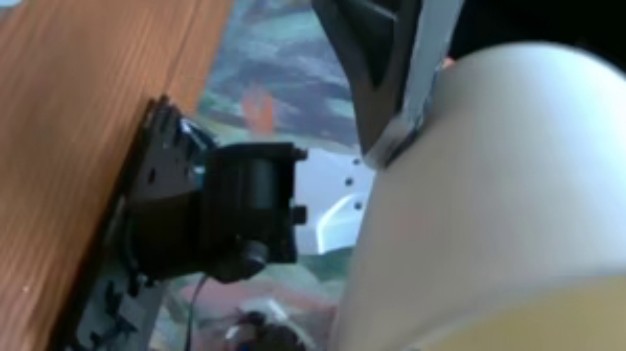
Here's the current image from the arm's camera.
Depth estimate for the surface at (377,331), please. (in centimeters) I'd estimate 7.5 centimeters.
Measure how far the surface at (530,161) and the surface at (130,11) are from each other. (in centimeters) My estimate is 60.9 centimeters.
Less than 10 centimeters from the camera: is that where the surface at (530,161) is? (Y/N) Y
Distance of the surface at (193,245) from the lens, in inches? Its depth is about 18.9 inches.
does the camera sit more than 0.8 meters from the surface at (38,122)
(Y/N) N
